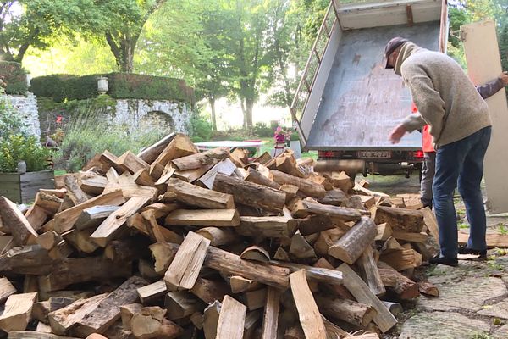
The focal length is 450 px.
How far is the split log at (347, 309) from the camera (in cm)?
255.5
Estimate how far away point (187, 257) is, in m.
2.469
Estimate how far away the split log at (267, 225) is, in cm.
272.7
